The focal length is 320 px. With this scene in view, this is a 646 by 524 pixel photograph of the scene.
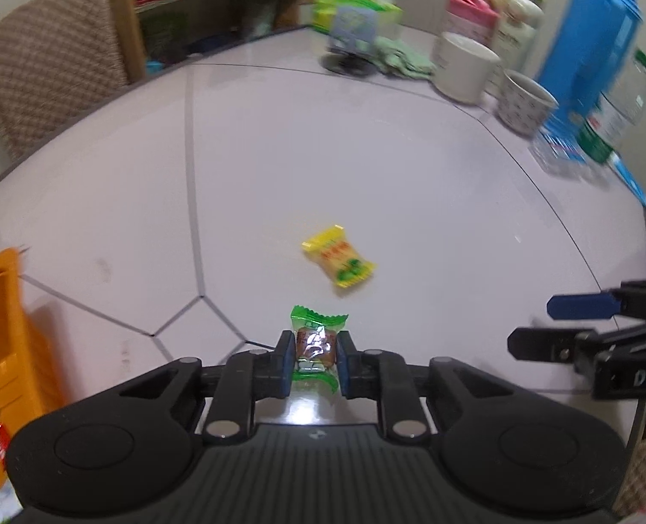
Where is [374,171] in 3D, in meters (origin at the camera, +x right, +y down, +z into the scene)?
(0.047, -0.084, 0.283)

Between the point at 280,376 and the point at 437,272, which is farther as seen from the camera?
the point at 437,272

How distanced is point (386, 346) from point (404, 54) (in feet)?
1.336

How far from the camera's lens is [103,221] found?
22.5 cm

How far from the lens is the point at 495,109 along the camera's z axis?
1.301ft

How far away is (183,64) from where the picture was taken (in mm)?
385

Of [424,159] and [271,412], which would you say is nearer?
[271,412]

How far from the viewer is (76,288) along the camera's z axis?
192 millimetres

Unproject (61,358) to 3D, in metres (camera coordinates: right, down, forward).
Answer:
(-0.187, 0.070, 0.162)

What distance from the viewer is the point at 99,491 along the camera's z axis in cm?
3.3

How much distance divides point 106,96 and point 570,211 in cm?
113.5

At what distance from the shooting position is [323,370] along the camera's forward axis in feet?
0.466

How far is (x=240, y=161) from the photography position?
0.273 m

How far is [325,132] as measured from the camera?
0.307 meters

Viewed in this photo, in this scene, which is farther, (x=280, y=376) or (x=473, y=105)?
(x=473, y=105)

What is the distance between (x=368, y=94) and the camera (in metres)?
0.362

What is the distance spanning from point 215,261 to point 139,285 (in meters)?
0.060

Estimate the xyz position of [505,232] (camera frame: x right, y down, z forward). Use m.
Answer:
(0.172, -0.028, 0.263)

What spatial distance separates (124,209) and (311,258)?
168 mm

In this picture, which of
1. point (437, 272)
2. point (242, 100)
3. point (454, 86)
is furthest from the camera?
point (454, 86)

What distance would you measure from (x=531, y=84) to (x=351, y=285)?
16.62 inches

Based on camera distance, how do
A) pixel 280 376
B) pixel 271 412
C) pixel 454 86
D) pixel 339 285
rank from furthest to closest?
1. pixel 454 86
2. pixel 339 285
3. pixel 271 412
4. pixel 280 376

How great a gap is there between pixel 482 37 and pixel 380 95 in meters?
0.232
